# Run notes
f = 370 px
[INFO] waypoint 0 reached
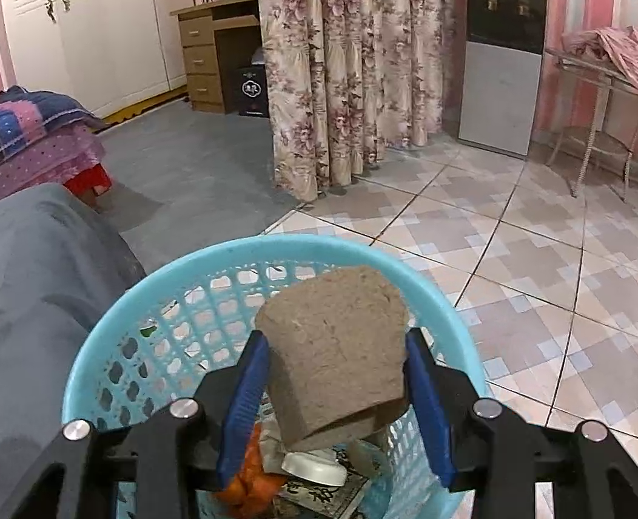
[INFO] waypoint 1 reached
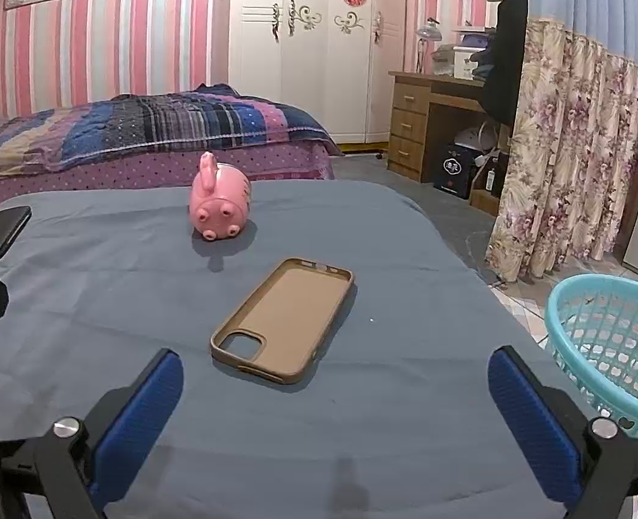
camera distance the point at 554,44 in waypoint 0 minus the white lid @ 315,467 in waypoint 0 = 1.0 m
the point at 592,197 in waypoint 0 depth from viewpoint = 1.2 m
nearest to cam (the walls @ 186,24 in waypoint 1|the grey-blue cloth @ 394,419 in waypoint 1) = the grey-blue cloth
